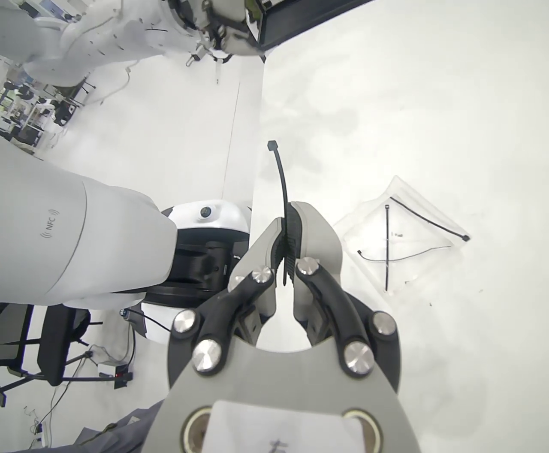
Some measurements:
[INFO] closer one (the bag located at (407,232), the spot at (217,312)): The spot at (217,312).
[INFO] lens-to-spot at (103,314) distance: 53.4 inches.
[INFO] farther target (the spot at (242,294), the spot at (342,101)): The spot at (342,101).
